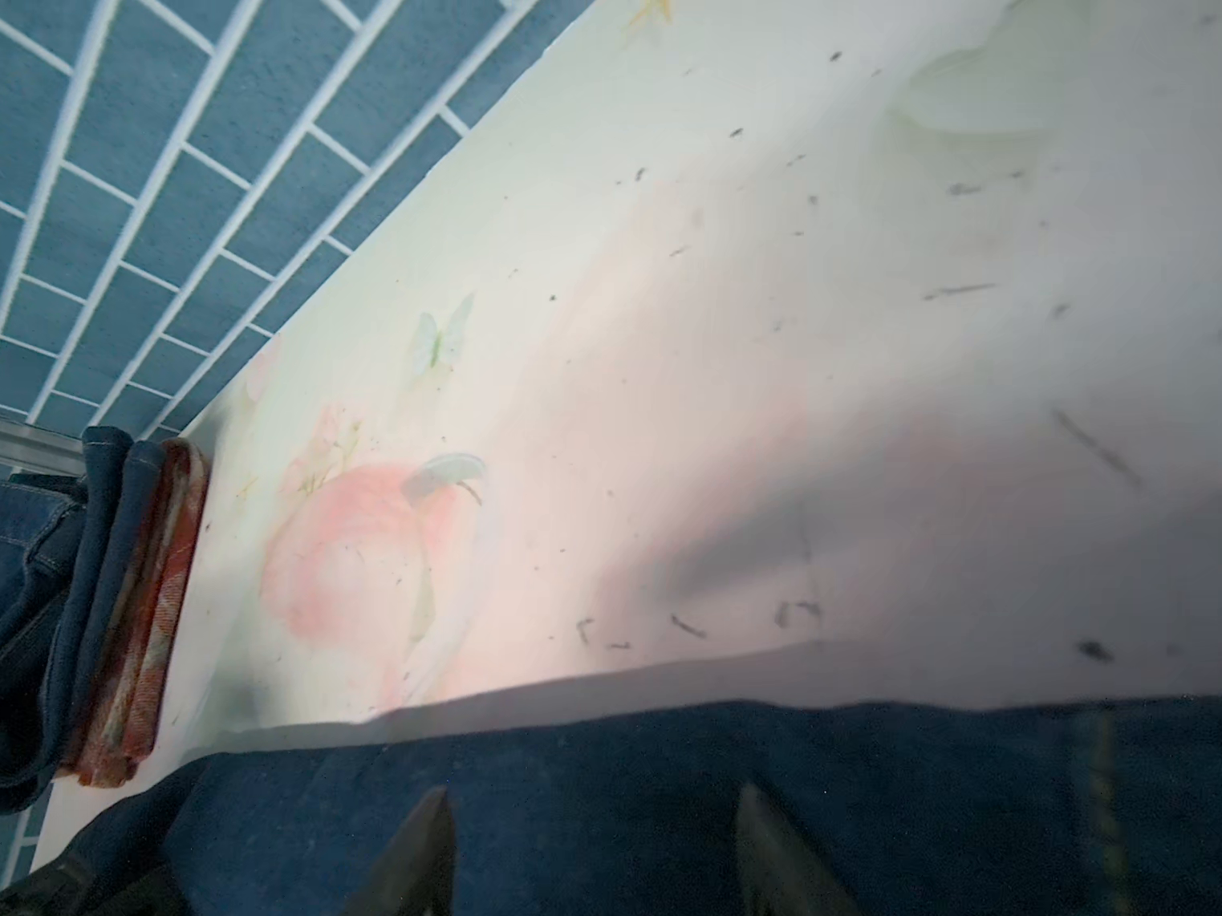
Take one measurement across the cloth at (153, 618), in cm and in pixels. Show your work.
Actual span ≈ 4.0 cm
Endpoints: (116, 607), (177, 625)
Span in the image = √((177 - 116)² + (625 - 607)²) = 64 px
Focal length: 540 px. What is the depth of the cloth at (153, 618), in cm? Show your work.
Depth = focal length × actual span / span in the image = 540 × 4.0 / 64 = 33.8 cm
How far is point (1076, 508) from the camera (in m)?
0.088
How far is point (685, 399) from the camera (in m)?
0.144
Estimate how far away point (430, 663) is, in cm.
18.2
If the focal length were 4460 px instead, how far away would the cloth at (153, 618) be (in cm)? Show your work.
Depth = focal length × actual span / span in the image = 4460 × 4.0 / 64 = 278.8 cm
